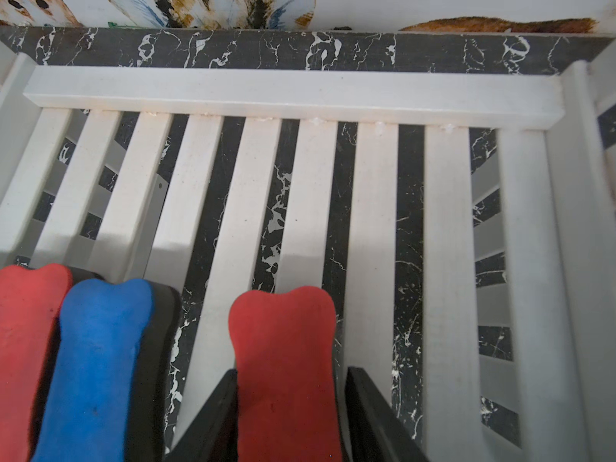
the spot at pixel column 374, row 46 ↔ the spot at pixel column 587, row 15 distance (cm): 23.6
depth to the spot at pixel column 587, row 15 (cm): 31.2
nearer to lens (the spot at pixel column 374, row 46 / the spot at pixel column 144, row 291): spot at pixel column 144, row 291
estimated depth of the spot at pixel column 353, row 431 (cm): 8.1
